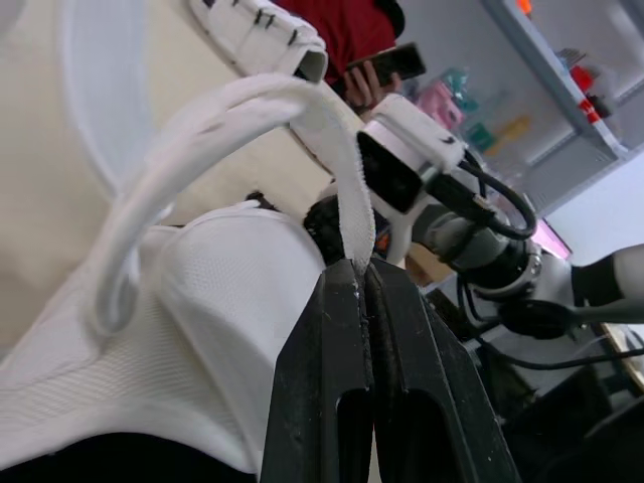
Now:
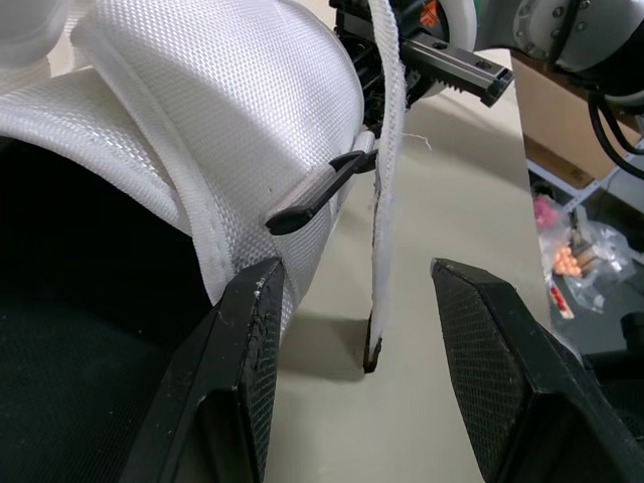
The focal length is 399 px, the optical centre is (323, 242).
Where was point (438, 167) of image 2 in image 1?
hidden
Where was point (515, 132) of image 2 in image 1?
hidden
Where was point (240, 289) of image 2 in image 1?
on the gripper
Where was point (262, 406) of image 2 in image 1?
on the gripper
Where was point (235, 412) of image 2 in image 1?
on the gripper
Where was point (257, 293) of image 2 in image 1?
on the gripper
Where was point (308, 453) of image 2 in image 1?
out of view
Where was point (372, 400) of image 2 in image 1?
out of view
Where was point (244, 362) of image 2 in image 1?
on the gripper
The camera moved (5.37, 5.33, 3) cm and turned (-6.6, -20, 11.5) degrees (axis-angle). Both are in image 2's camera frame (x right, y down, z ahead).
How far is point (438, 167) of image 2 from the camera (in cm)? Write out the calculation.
Match in image 1: hidden, so can't triangulate
Depth by eye ≈ 24.3 cm
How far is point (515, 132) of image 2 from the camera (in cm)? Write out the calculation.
Match in image 1: hidden, so can't triangulate
Depth by eye ≈ 32.2 cm
